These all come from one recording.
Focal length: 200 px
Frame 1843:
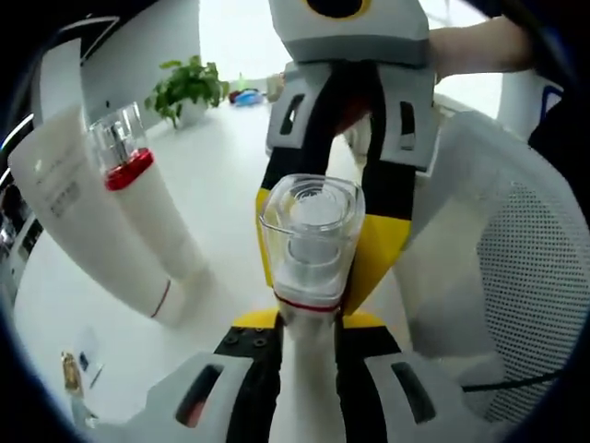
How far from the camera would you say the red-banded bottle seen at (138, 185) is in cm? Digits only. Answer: 9.5
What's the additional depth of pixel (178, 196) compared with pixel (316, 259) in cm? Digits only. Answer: 21.8
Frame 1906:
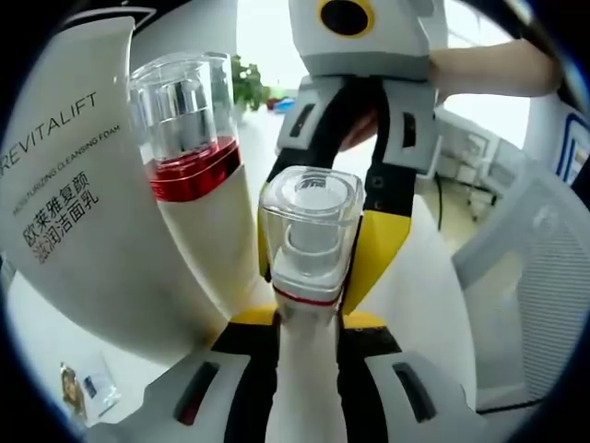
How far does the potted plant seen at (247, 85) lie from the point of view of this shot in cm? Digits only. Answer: 61.8
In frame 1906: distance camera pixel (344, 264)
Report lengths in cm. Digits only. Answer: 7.6
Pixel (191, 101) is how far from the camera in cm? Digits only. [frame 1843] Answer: 61.1
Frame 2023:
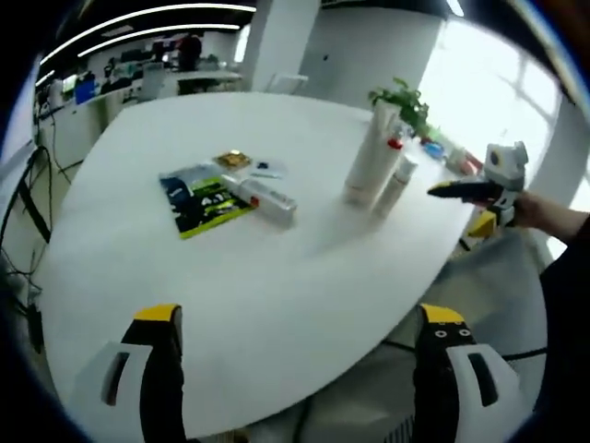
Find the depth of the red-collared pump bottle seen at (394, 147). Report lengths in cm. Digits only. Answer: 28.8
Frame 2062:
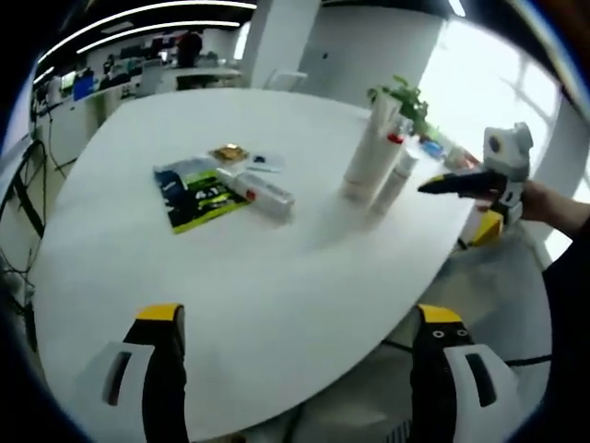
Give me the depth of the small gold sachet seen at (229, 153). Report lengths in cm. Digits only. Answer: 34.6
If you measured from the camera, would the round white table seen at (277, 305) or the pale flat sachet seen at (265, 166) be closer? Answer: round white table
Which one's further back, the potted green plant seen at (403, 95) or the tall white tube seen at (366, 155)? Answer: potted green plant
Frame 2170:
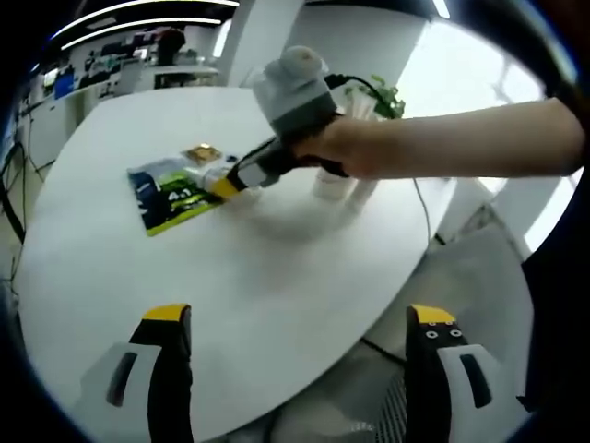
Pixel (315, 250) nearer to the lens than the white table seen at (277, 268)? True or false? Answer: False.
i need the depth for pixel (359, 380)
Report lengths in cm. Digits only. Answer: 14.8
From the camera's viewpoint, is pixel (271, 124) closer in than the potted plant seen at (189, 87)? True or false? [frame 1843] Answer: True.
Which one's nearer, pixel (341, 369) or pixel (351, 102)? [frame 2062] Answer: pixel (341, 369)
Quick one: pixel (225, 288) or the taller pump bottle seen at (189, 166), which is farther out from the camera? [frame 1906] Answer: pixel (225, 288)
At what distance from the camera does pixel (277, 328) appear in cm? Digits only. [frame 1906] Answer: 9.2
